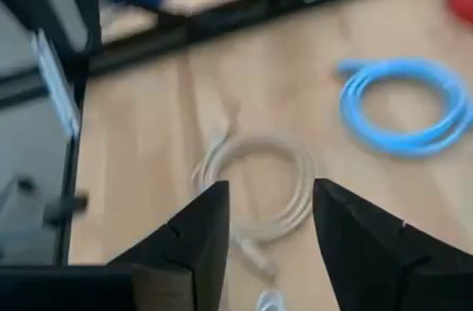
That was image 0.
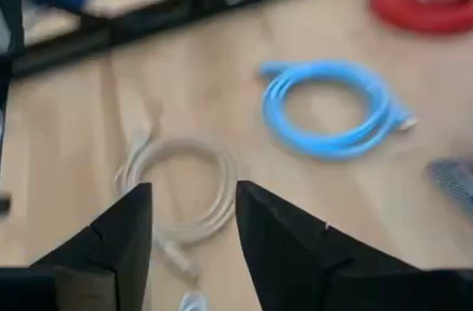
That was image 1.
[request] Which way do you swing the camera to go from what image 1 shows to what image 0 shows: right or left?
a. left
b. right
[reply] a.
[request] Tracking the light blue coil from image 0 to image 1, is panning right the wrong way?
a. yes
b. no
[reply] a.
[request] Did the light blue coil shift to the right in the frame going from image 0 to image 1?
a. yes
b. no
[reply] b.
